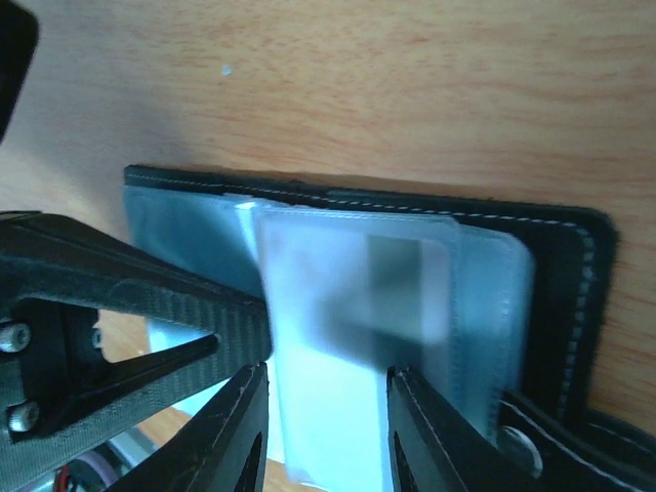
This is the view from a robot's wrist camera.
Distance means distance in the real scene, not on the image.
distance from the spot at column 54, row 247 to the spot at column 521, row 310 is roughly 11.3 cm
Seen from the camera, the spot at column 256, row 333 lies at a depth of 12.0 cm.
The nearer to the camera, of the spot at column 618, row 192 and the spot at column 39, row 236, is the spot at column 618, row 192.
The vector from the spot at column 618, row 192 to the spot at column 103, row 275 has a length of 11.1 cm.
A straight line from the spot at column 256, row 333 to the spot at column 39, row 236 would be 6.5 cm long.
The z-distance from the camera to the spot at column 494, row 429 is 8.7 cm.
